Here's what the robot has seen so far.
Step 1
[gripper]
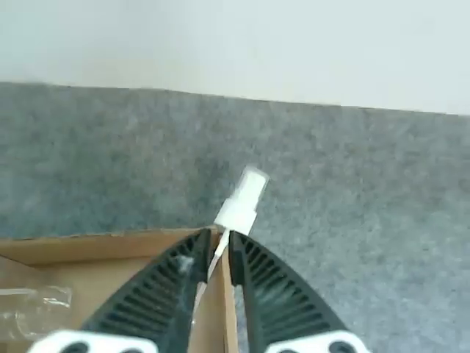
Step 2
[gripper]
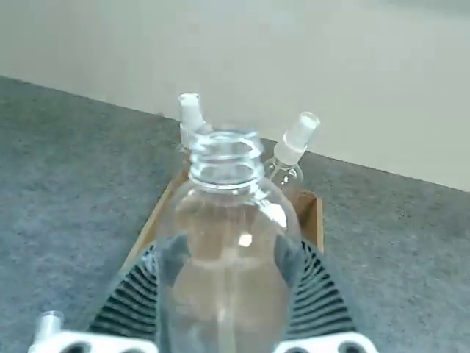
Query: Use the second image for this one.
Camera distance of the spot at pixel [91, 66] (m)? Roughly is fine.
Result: 0.51 meters
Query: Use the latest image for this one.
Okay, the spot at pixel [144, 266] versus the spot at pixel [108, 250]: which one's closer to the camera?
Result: the spot at pixel [144, 266]
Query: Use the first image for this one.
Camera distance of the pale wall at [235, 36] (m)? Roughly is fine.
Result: 0.26 meters
